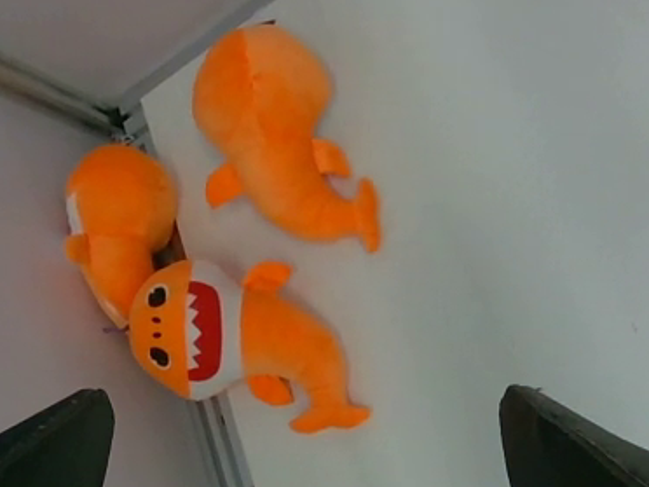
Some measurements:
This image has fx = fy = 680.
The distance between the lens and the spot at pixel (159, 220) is 26.5 inches.
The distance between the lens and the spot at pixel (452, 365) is 21.4 inches.
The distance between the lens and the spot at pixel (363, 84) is 25.0 inches.
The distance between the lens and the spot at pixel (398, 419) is 21.9 inches.
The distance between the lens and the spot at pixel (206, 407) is 25.9 inches.
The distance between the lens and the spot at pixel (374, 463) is 22.0 inches.
